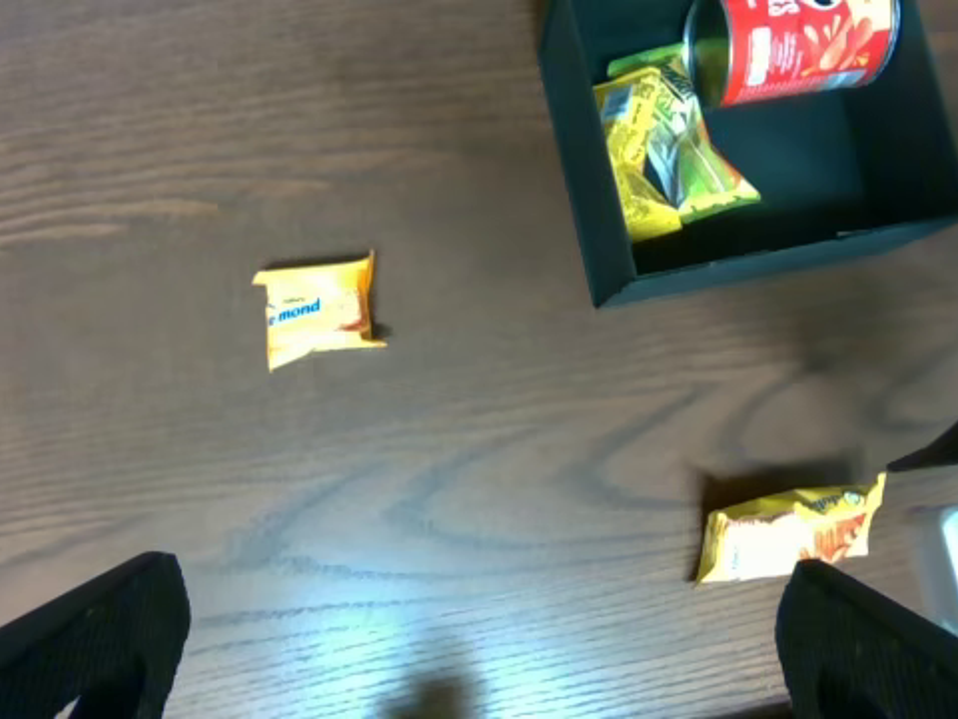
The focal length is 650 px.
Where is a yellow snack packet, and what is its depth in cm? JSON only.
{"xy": [320, 310], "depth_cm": 38.3}
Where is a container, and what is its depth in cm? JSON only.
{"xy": [861, 196], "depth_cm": 42.7}
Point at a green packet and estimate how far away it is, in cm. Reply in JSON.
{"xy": [705, 188], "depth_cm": 39.0}
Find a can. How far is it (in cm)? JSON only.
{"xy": [773, 48], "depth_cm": 36.7}
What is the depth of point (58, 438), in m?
0.399
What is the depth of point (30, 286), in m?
0.407
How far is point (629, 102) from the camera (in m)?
0.388
